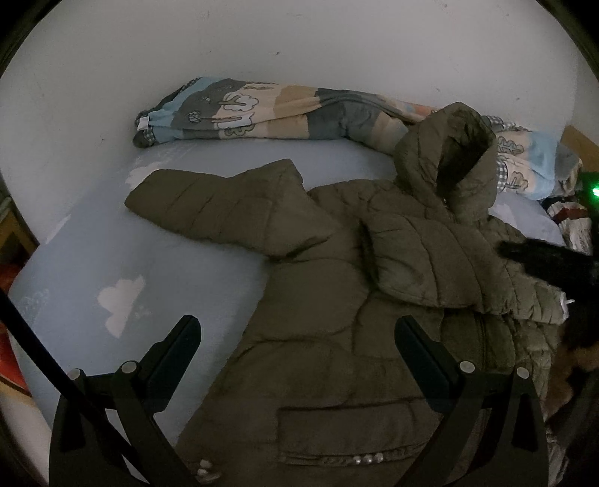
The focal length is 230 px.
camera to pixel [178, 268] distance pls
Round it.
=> 0.30 meters
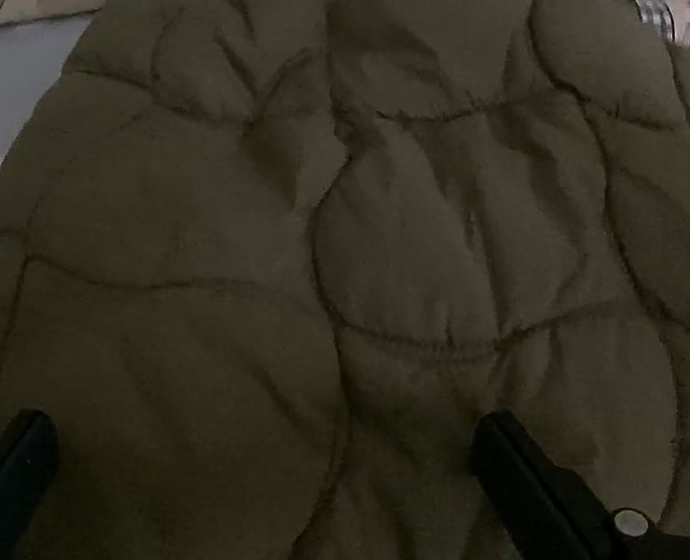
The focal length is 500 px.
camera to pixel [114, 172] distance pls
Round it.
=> 0.16 meters
